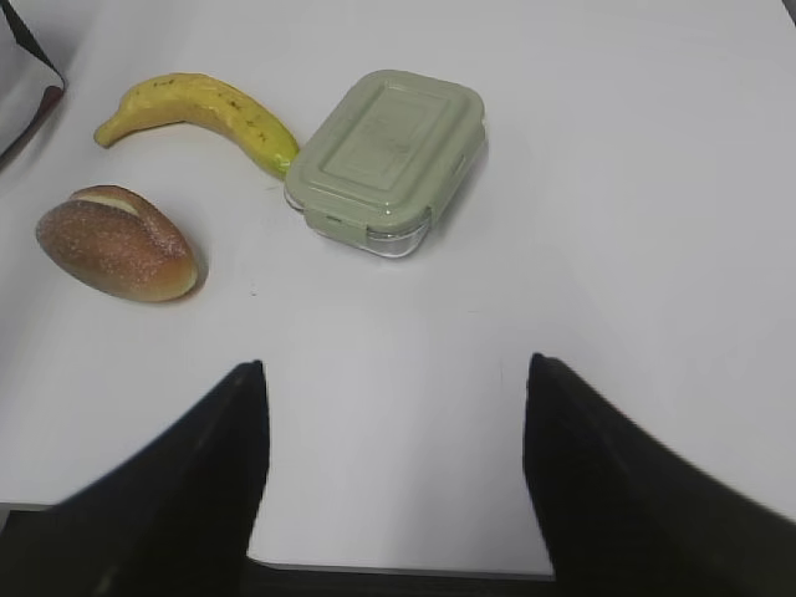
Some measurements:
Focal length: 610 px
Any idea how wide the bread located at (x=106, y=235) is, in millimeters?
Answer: 63mm
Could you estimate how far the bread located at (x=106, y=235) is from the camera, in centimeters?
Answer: 37.8cm
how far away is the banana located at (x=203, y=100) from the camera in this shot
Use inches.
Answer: 19.1in
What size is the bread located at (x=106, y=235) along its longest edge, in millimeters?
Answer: 94mm
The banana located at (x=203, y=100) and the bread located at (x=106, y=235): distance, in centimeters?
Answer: 15.8cm
